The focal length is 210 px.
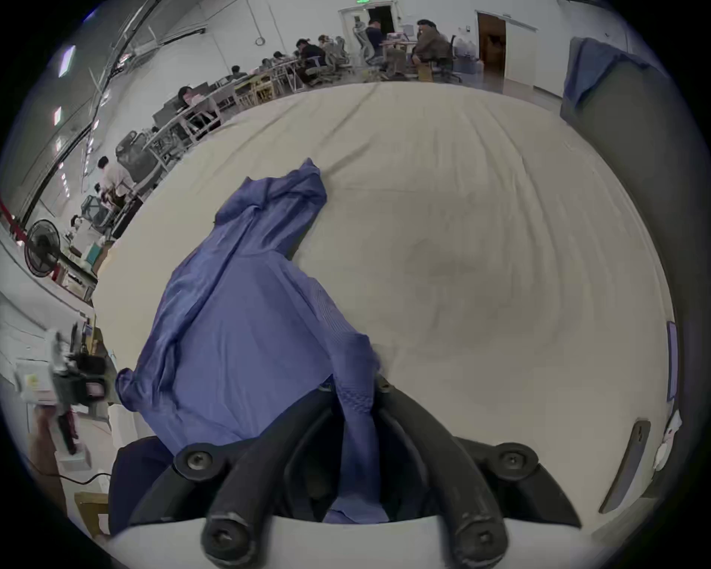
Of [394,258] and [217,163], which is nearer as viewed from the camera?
[394,258]

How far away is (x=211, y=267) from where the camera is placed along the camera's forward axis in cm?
29.3

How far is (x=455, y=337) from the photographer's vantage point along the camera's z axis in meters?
0.195

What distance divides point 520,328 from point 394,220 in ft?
0.671

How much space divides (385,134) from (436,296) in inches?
15.41

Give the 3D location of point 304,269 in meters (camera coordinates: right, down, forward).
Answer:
(-0.064, -0.019, 0.263)

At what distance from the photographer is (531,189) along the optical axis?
0.858 ft

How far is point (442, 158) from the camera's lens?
0.324 metres

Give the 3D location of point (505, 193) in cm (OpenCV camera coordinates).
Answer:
(24.2, -14.6, 26.5)

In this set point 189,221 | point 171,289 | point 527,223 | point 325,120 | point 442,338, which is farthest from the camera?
point 325,120

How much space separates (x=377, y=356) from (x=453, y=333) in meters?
0.081

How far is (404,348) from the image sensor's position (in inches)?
7.89

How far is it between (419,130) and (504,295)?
0.407 metres

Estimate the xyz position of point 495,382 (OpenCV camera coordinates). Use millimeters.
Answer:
(139, 97, 166)

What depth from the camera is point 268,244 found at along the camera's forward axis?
0.936 ft

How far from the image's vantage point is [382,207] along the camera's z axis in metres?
0.288

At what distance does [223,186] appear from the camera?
1.419 feet

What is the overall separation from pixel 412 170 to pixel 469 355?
0.297 m

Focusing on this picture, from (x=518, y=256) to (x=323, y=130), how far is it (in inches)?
20.93

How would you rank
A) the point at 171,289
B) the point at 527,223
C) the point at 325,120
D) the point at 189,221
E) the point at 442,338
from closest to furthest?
the point at 442,338 < the point at 527,223 < the point at 171,289 < the point at 189,221 < the point at 325,120

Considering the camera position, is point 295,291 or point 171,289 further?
point 171,289

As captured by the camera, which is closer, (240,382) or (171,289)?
(240,382)

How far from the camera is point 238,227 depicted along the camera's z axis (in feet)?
1.038
